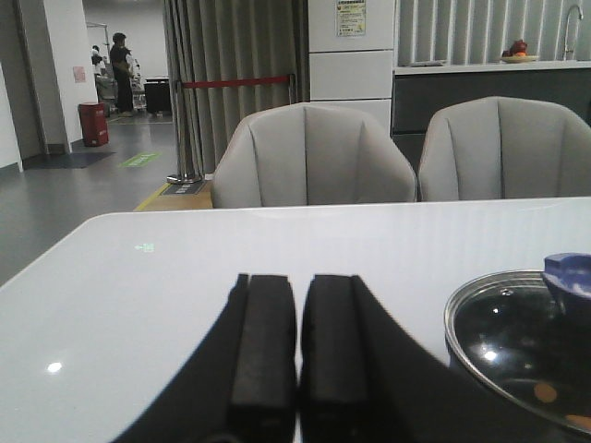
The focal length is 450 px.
the surface at x=91, y=394 or the surface at x=408, y=264 nearer to camera
Reply in plain English.
Answer: The surface at x=91, y=394, I think.
Along the camera's optical axis, how much farther is the surface at x=461, y=132 than the surface at x=470, y=295? Reply in plain English.
Answer: by 0.783 m
What's the range from the camera to the surface at x=197, y=257? Reply in plain English.
Answer: 0.659 m, roughly.
What's the camera's distance to the surface at x=269, y=115? Reply in plain English.
Answer: About 1.143 m from the camera.
